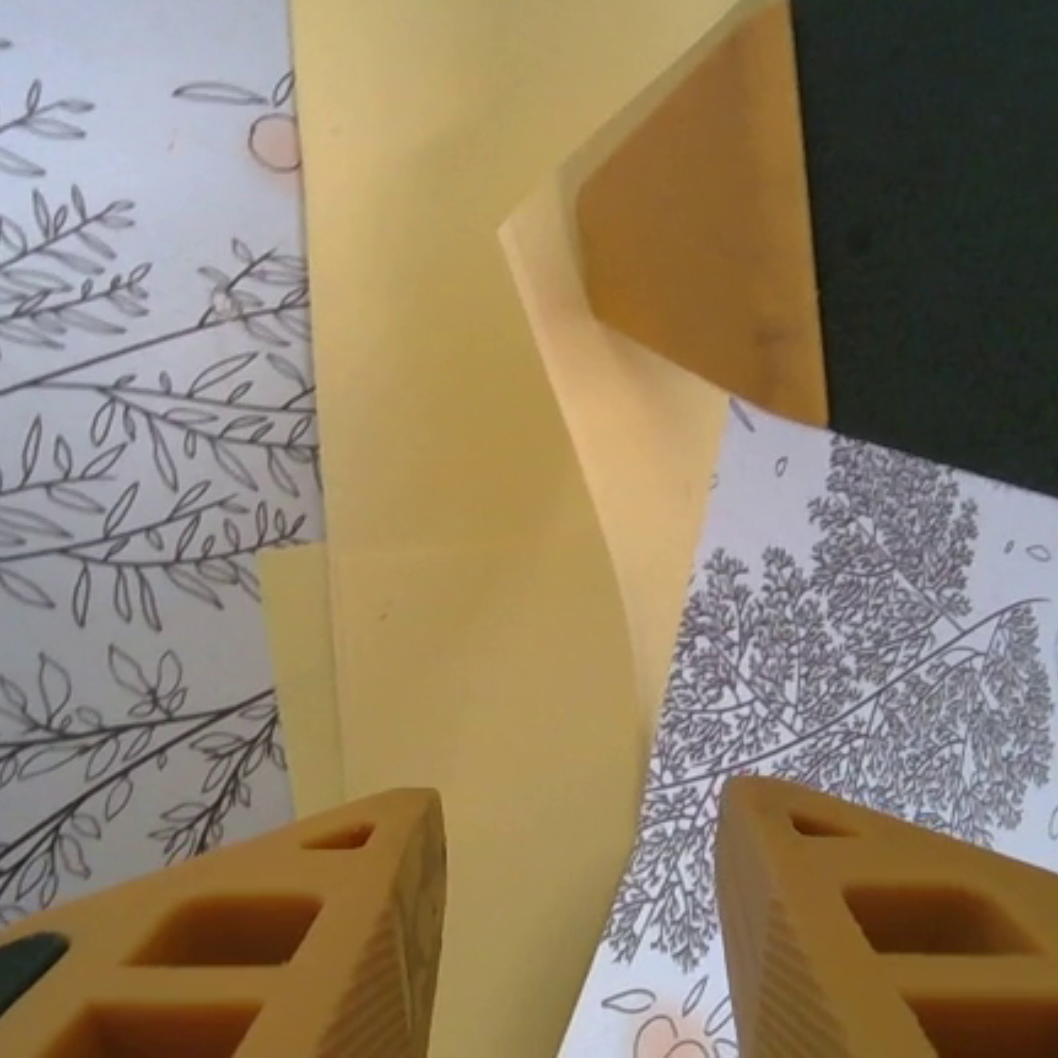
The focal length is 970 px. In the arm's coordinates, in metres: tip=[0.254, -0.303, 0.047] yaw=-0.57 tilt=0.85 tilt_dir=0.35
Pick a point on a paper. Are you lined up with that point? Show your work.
Paper: at (482, 20)
Spot straight below the gripper: (408, 788)
Error right in the picture ≈ 0.008 m
Error up in the picture ≈ 0.115 m
Picture right, in the arm's axes = (cos(yaw), sin(yaw)) = (cos(-0.57), sin(-0.57)) = (0.842, -0.540)
Picture up, in the arm's axes = (-sin(yaw), cos(yaw)) = (0.540, 0.842)
Move = error right × picture right + error up × picture up = 0.008 × (0.842, -0.540) + 0.115 × (0.540, 0.842) = (0.069, 0.093) m
Target = tip + move = (0.254, -0.303) + (0.069, 0.093) = (0.323, -0.210) m
Length of the move = √(0.069² + 0.093²) = 0.116 m
Lined up (within 0.02 m)? 0.116 ≥ 0.02, so no
